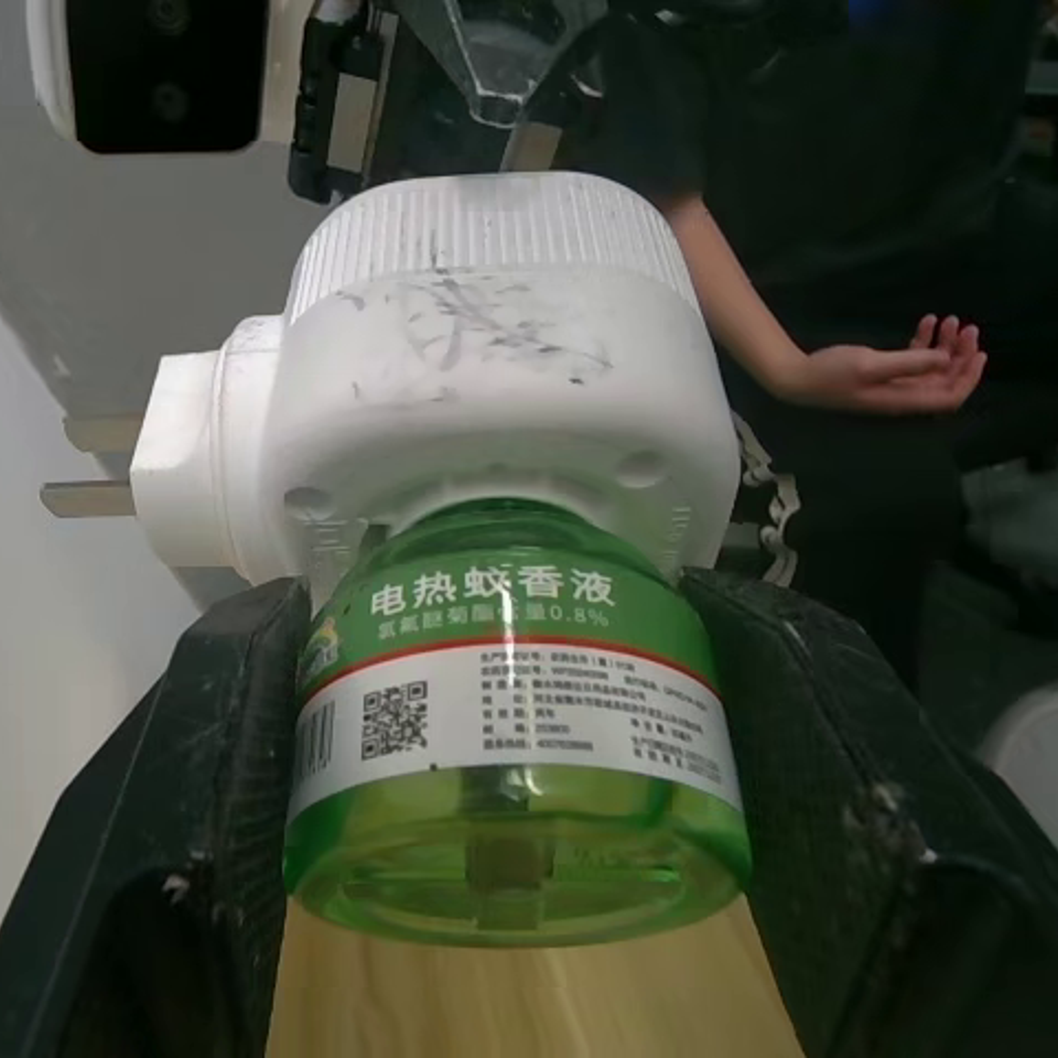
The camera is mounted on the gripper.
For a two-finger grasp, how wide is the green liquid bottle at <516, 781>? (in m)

0.036 metres wide.

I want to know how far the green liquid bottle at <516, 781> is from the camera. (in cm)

The green liquid bottle at <516, 781> sits about 6.2 centimetres away.

